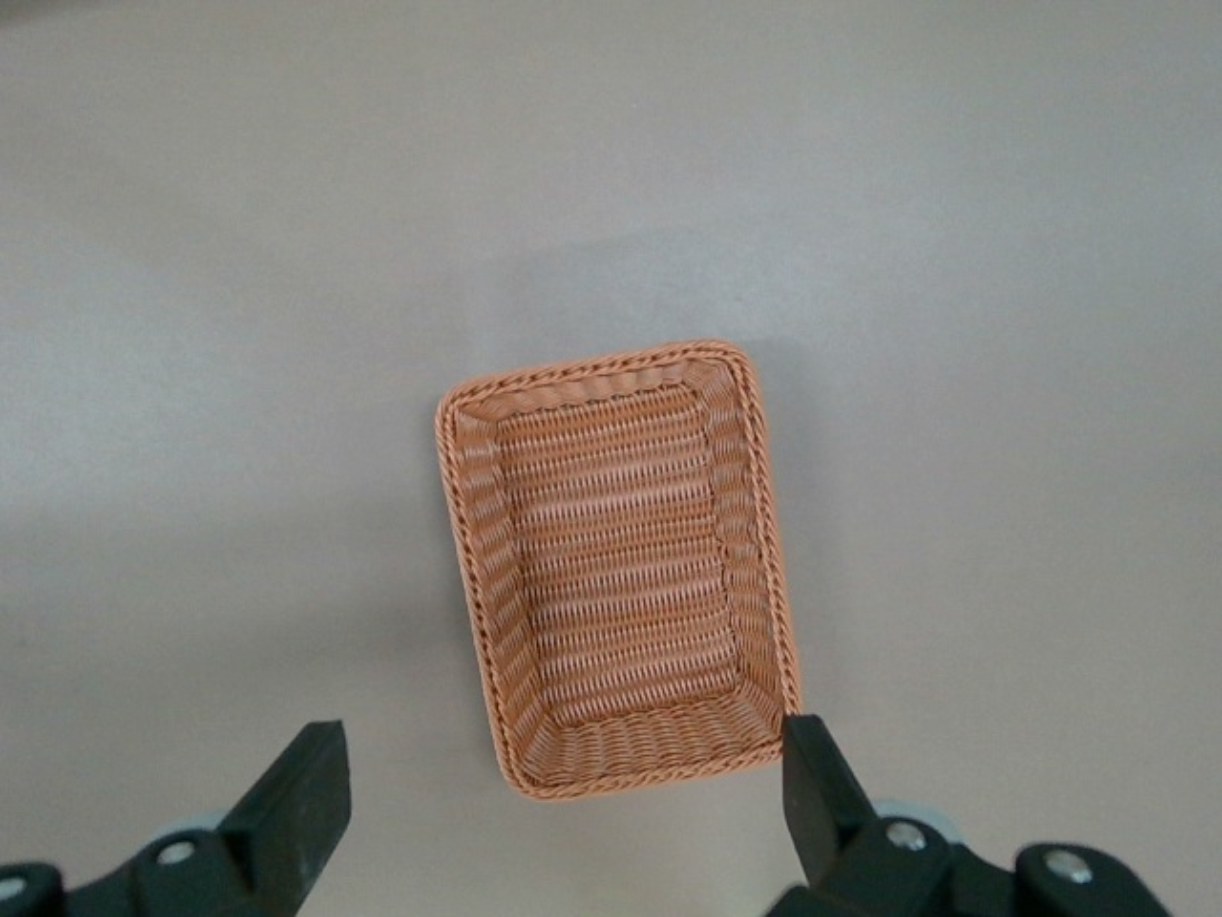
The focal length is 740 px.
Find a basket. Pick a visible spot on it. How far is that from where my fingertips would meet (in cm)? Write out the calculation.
Where the fingertips would meet: at (567, 730), depth ≈ 16.4 cm
Basket: at (608, 491), depth ≈ 62.0 cm
Ahead = object depth − fingertip depth = 62.0 − 16.4 = 45.6 cm
Right of the fingertips ≈ 0.4 cm
Down from the fingertips ≈ -3.4 cm
Straight-line distance = √(ahead² + right² + down²) = √(45.6² + 0.4² + (-3.4)²) = 45.7 cm
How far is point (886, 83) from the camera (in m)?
0.585
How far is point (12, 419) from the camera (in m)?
0.609
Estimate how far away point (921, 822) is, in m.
0.106
